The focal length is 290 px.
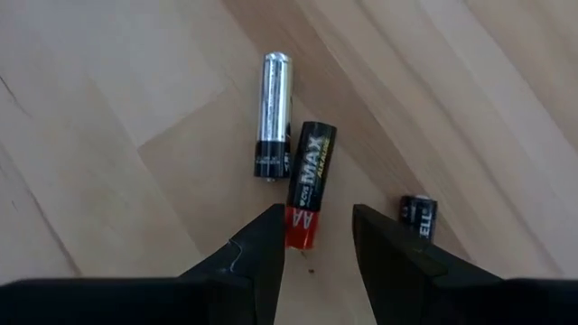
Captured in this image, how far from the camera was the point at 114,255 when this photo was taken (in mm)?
122

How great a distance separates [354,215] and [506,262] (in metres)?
0.076

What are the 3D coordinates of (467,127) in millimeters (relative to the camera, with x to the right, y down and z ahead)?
(76, -16, 126)

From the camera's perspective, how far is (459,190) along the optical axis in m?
0.124

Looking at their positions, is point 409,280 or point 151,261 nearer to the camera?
point 409,280

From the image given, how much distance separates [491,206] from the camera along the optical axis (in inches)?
4.86

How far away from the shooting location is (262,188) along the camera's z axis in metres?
0.124

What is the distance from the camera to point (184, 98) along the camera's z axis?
0.416ft

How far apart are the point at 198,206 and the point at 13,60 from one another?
105 mm

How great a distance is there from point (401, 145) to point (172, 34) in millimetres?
111

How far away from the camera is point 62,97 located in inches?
4.99

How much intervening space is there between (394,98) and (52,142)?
15.0cm

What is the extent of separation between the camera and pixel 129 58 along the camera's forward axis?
0.128 meters

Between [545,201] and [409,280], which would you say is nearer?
[409,280]

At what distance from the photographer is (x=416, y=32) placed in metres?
0.129

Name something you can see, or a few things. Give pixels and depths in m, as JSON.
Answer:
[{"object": "silver battery", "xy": [274, 114], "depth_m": 0.116}, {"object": "black-and-red battery", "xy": [307, 184], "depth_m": 0.114}]

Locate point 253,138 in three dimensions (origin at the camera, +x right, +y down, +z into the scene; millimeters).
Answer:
(-16, -11, 126)
